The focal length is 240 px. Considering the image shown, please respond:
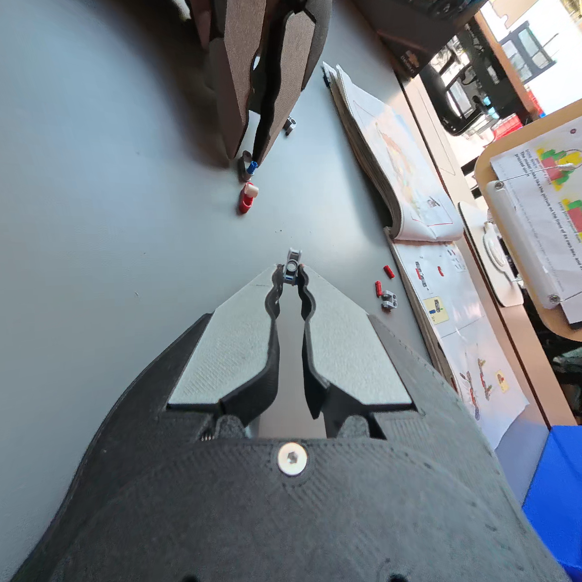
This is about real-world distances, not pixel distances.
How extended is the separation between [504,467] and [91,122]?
485 millimetres

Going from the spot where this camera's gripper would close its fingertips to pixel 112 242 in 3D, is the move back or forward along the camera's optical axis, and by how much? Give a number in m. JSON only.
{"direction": "back", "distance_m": 0.024}

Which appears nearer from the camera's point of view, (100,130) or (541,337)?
(100,130)

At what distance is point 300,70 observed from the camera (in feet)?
0.59

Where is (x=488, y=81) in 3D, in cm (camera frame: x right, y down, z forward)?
(116.0, -123.1, 143.6)

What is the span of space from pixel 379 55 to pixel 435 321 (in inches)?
22.55

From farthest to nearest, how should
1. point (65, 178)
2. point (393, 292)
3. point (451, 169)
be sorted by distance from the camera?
point (451, 169)
point (393, 292)
point (65, 178)

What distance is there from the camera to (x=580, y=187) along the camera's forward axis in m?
0.36

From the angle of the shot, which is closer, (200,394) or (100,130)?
(200,394)

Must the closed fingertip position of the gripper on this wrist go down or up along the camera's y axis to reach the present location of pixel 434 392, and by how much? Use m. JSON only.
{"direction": "down", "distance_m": 0.042}

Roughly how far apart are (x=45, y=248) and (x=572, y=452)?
1.900ft

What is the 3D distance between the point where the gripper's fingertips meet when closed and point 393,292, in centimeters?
15.7

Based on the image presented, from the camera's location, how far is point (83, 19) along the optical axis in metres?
0.16

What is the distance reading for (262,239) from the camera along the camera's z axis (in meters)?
0.19

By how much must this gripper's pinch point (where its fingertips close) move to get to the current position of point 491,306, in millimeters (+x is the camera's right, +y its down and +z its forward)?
(340, 39, 262)

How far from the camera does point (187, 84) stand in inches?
7.55

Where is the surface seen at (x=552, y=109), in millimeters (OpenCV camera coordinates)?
(3960, -2740, 3694)

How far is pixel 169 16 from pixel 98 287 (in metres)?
0.24

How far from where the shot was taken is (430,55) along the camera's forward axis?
55.0 centimetres

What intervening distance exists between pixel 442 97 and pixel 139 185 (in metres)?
2.64

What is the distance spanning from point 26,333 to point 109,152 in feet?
0.35

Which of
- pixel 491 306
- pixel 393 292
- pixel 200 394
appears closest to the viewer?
pixel 200 394

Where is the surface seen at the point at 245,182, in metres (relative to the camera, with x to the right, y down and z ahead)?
(-0.036, -0.086, 0.193)

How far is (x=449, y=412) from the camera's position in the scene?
6.3cm

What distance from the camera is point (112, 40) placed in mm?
166

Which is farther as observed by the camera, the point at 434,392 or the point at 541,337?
the point at 541,337

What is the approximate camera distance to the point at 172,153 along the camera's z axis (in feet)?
0.54
